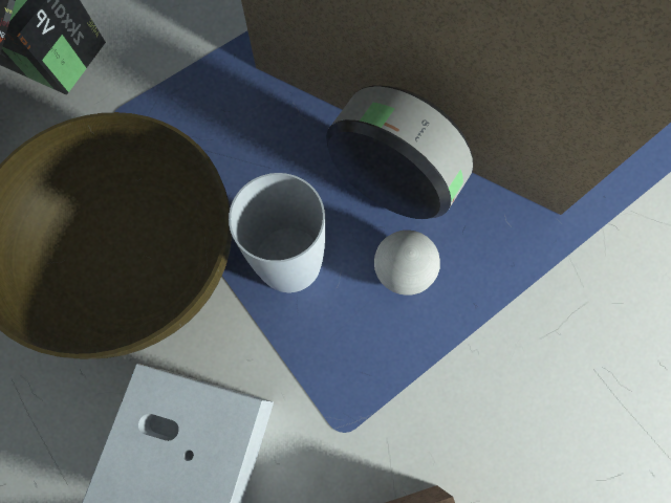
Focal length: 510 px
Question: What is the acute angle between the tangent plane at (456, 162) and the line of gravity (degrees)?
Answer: 38 deg

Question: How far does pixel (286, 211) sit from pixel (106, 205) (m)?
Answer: 0.126 meters

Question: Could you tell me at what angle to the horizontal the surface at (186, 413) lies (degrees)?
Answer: 0 deg

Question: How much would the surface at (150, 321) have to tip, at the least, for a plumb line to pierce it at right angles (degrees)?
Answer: 39 deg

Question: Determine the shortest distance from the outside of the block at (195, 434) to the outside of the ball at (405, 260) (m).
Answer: 0.094 meters

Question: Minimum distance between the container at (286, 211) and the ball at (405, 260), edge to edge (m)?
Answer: 0.031 meters

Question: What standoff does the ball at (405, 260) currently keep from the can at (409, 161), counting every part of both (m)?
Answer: 0.010 meters

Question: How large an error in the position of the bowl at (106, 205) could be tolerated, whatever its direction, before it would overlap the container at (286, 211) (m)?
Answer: 0.006 meters

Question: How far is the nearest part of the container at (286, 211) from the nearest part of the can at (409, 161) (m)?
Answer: 0.040 meters

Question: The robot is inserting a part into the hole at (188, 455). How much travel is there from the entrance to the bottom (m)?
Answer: 0.010 meters

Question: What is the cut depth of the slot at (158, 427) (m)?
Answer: 0.017 meters

